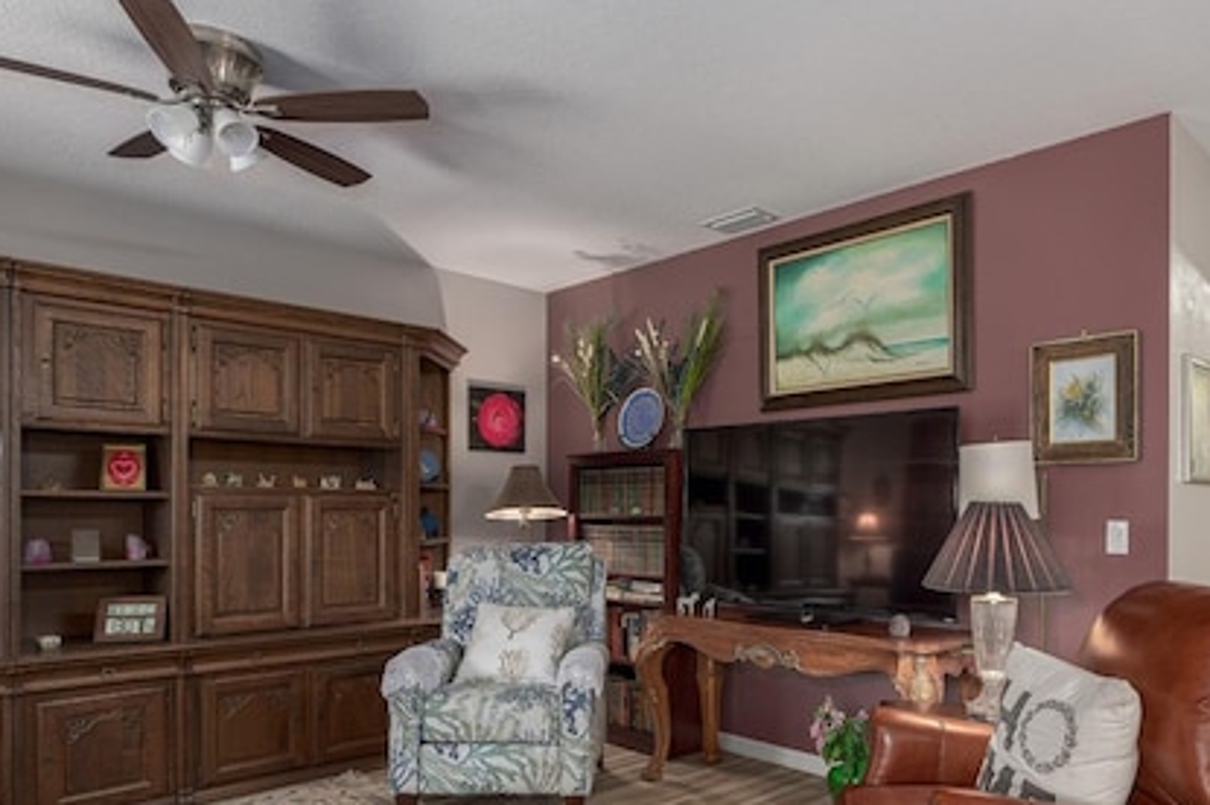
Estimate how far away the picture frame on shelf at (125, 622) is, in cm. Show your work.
Edge pixels: (95, 620), (166, 619)
Physical size ≈ 29.7 cm
Size in the image = √((166 − 95)² + (620 − 619)²) = 71 px
Focal length ≈ 870 px
Depth = focal length × physical size / size in the image = 870 × 29.7 / 71 = 363.9 cm
